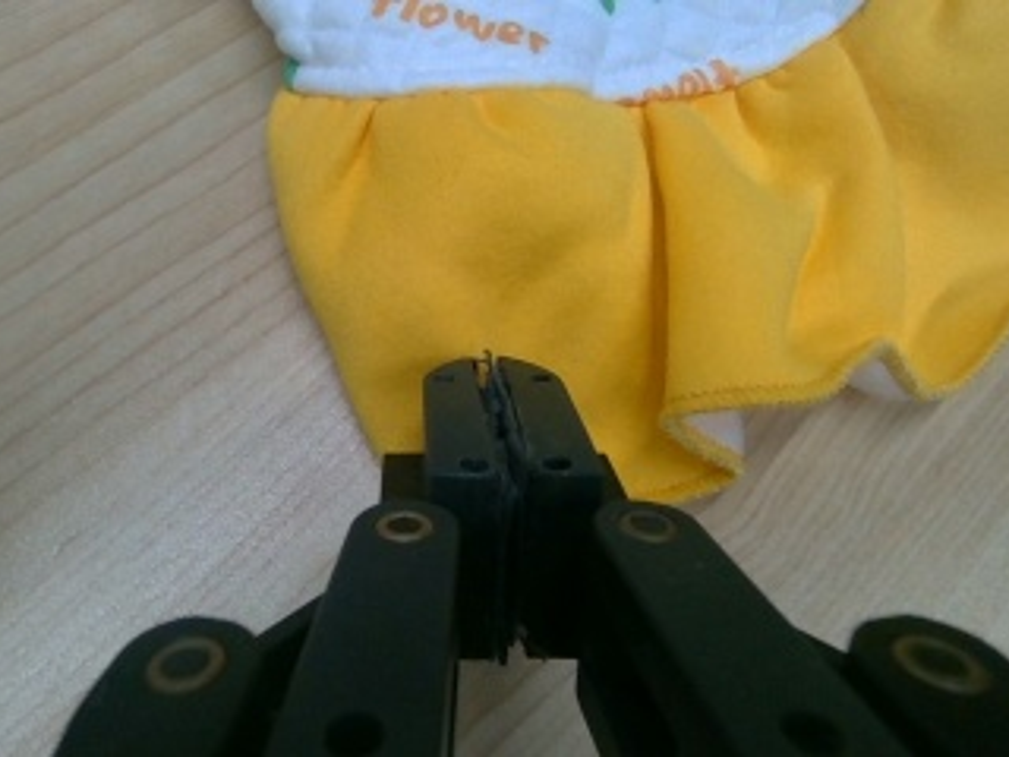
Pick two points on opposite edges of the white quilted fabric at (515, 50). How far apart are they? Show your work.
Actual size ≈ 10.1 cm
Endpoints: (285, 50), (796, 50)
Size in pixels = 796 − 285 = 511 px
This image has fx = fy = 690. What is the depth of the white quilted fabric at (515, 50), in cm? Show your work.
Distance from the camera = focal length × actual size / size in pixels = 690 × 10.1 / 511 = 13.6 cm
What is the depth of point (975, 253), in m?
0.131
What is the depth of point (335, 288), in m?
0.103
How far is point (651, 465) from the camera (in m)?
0.099
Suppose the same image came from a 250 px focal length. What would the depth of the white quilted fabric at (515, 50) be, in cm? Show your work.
Distance from the camera = focal length × actual size / size in pixels = 250 × 10.1 / 511 = 4.9 cm
